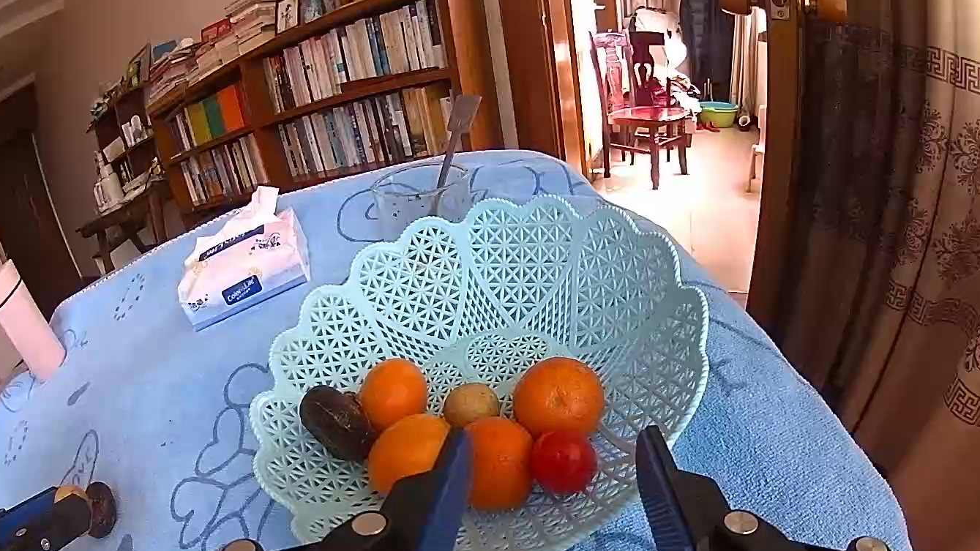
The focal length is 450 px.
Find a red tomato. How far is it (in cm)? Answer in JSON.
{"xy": [561, 459], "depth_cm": 16.0}
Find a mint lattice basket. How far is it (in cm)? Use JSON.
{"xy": [509, 287], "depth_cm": 27.1}
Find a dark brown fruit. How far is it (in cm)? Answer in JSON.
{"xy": [334, 415], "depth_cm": 17.7}
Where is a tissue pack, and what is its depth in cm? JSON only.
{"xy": [256, 257], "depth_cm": 32.2}
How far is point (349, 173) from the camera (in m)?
1.296
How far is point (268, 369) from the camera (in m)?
0.266
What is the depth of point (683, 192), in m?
2.457
